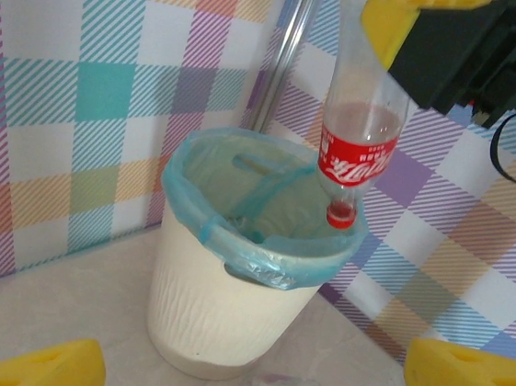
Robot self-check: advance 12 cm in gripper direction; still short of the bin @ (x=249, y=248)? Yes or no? Yes
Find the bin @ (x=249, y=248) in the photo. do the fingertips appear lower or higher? Lower
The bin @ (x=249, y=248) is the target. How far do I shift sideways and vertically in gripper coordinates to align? Left by 0.2 cm; down by 11.4 cm
